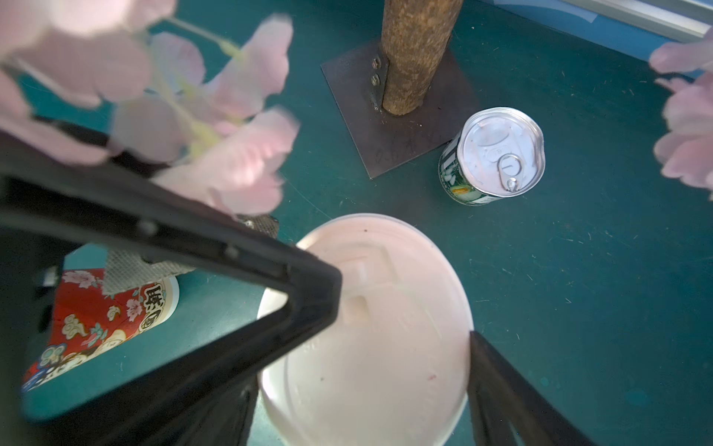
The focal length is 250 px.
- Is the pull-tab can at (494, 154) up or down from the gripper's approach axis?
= up
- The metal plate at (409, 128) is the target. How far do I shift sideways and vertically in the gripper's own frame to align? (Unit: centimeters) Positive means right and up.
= 5.9, 4.4
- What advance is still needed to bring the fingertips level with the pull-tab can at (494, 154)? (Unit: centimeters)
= 15.4
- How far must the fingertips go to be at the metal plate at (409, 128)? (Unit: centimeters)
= 24.5
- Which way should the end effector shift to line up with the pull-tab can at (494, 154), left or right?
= right
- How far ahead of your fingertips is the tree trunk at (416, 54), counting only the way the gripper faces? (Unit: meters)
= 0.161
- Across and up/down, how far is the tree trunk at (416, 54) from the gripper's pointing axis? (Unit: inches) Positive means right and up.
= 1.8, 4.1
